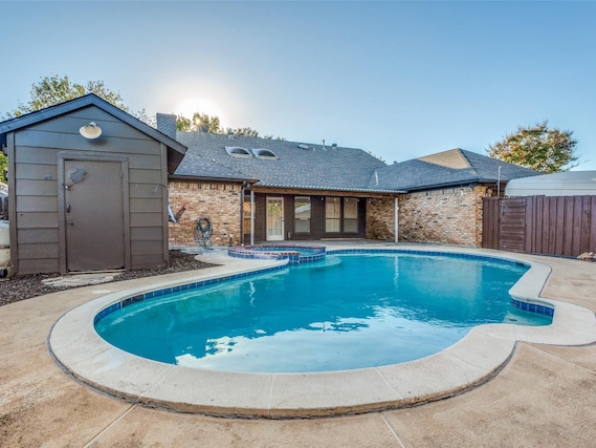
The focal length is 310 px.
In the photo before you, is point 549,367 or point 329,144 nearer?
point 549,367

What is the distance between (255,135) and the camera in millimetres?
33352

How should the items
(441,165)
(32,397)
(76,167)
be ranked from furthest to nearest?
(441,165) > (76,167) > (32,397)

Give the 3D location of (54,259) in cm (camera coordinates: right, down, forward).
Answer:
(-443, 65, 547)

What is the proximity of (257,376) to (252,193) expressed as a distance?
32.7 feet

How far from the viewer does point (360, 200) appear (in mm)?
15865

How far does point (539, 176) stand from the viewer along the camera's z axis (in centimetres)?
1071

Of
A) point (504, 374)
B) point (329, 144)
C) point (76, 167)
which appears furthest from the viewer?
point (329, 144)

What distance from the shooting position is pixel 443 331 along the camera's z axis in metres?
3.89

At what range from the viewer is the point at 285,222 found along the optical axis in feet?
46.7

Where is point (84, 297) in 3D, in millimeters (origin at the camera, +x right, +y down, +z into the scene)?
(-2890, 989, 4069)

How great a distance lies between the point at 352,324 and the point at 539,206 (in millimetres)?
8834

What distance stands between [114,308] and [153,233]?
2.50m

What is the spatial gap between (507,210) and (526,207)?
22.6 inches

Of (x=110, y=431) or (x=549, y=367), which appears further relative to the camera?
(x=549, y=367)

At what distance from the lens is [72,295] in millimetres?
4168

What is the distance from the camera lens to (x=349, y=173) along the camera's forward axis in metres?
16.1

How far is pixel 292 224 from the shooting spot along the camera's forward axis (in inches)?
565

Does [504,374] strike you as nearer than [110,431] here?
No

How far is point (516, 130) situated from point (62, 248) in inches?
1065

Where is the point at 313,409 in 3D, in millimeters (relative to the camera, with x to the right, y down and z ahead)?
(85, 1027, 1704)

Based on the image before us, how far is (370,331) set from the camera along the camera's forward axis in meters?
3.88

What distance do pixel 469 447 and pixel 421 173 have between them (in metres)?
13.7
